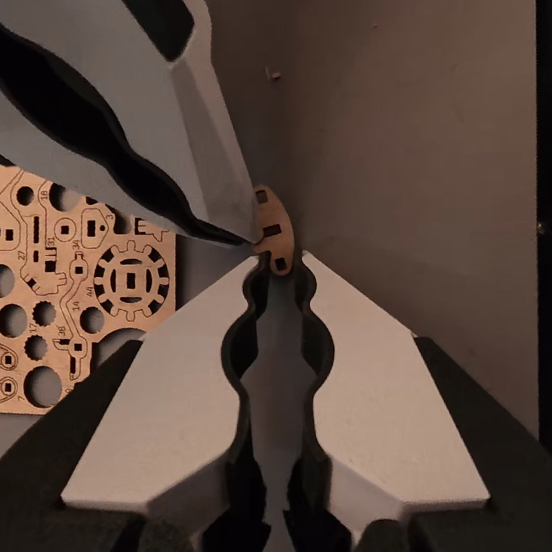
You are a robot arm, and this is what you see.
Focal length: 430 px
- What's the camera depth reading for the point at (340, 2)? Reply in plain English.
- Looks like 161 millimeters.
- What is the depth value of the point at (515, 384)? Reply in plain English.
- Approximately 141 millimeters.
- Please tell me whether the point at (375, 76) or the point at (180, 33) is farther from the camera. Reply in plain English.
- The point at (375, 76), by depth.
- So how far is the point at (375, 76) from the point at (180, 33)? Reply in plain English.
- They're about 91 millimeters apart.
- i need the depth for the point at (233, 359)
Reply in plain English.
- Approximately 97 millimeters.
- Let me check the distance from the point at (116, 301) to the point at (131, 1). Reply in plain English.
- That's roughly 108 millimeters.
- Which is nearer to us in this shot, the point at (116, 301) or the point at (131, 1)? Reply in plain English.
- Pretty sure it's the point at (131, 1).
